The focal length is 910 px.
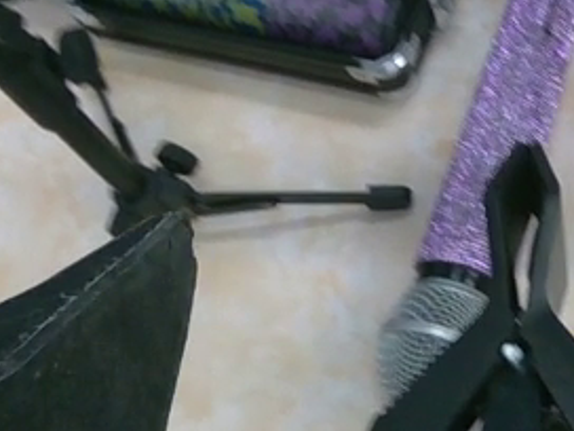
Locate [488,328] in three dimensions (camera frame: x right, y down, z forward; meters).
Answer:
(0.038, 0.021, 0.172)

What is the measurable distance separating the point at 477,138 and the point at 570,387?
252 mm

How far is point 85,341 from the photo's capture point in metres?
0.109

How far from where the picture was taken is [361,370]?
0.414 meters

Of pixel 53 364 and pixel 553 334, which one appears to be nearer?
pixel 53 364

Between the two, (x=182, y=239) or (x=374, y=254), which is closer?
(x=182, y=239)

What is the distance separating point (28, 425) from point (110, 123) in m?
0.420

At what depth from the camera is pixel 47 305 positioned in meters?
0.110

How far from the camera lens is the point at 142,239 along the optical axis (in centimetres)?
13.5

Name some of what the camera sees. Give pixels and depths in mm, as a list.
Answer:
- purple microphone [513, 106]: 409 mm

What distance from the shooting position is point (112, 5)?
0.519 metres

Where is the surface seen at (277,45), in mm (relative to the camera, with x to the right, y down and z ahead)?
(-4, -87, 466)

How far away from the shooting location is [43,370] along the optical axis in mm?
98

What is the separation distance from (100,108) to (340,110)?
0.450ft

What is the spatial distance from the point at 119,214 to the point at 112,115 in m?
0.087

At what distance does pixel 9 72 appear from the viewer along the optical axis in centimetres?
33.4

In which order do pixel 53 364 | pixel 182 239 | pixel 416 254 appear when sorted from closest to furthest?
pixel 53 364, pixel 182 239, pixel 416 254

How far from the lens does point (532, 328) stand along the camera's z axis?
0.548ft
